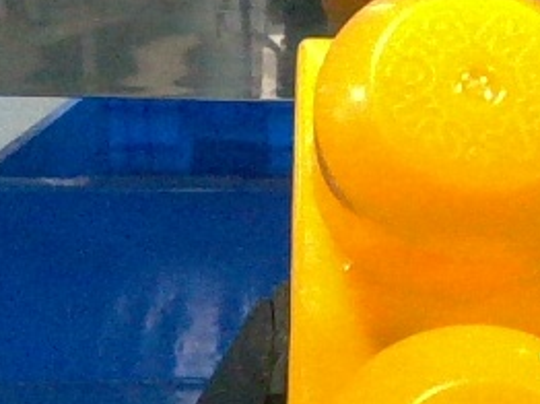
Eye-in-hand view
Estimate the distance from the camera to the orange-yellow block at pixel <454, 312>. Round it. 3 inches
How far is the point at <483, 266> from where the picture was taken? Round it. 3 inches
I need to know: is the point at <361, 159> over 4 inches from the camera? no
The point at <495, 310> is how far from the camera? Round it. 3 inches
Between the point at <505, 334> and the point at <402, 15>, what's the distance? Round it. 1 inch
